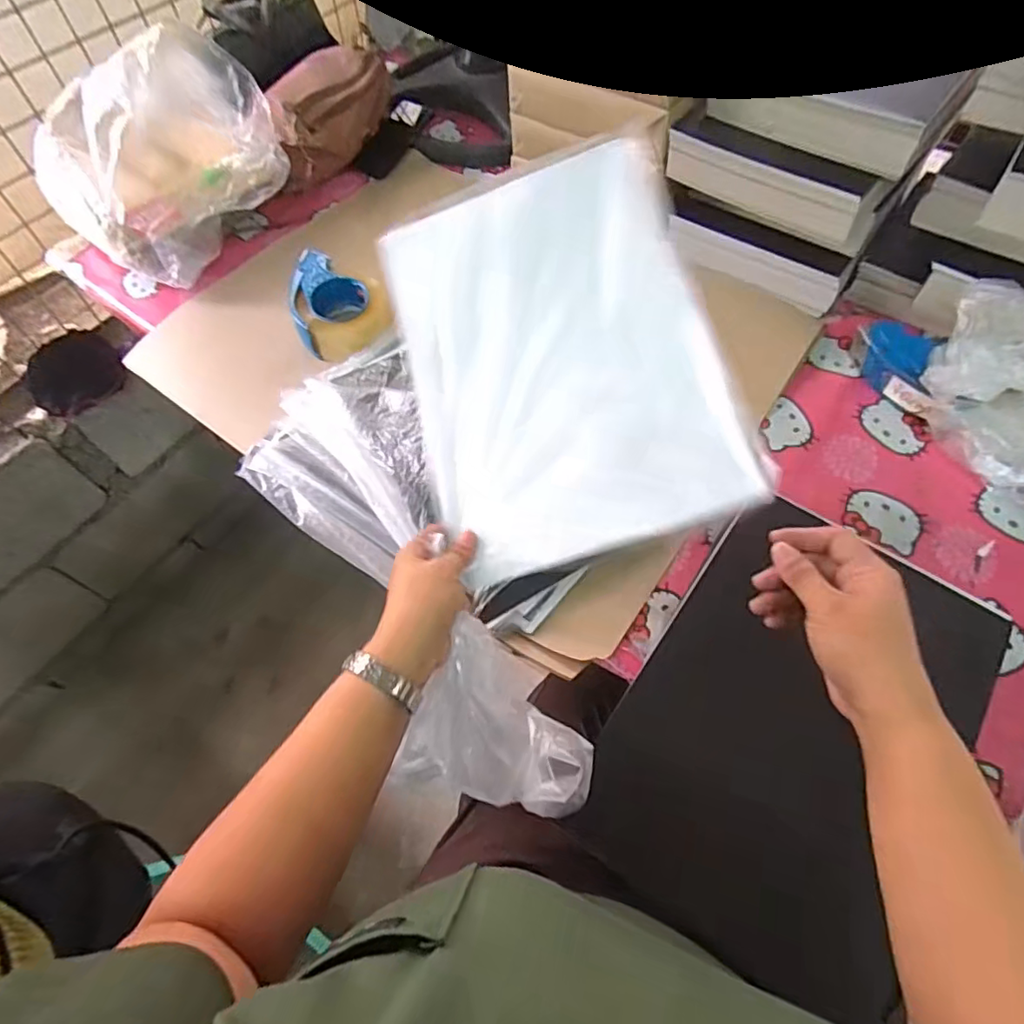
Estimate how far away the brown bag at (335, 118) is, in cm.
96.3
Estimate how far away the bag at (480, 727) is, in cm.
46.9
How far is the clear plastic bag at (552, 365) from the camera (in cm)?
52.0
